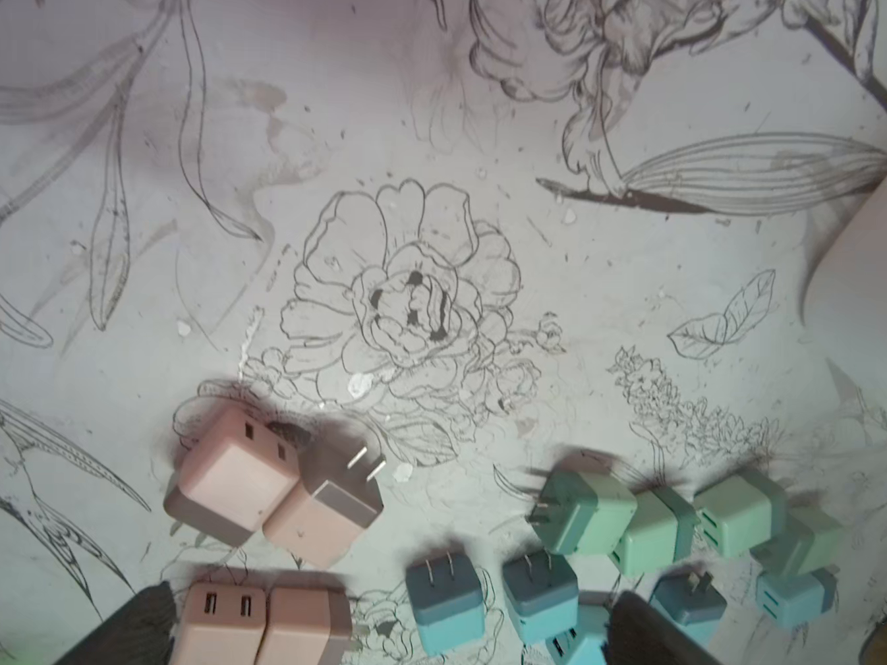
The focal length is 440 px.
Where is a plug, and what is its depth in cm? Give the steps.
Pixel: (331, 508)
Edge pixels: (297, 484), (371, 523)
Apparent size = sqrt((371 - 297)**2 + (523 - 484)**2) = 84 px
Actual size ~ 4.0 cm
Distance = focal length * actual size / apparent size = 440 * 4.0 / 84 = 21.0 cm
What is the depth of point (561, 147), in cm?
18.8
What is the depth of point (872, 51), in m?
0.205
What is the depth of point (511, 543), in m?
0.283
